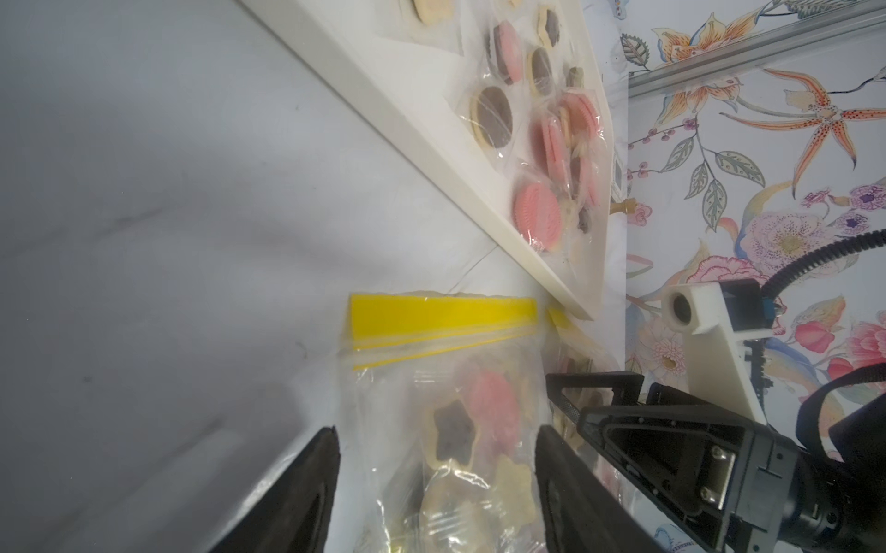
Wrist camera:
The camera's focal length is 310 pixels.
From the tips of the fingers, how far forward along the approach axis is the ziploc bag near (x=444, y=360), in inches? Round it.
2 inches.
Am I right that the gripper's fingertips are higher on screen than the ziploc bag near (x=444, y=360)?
No.
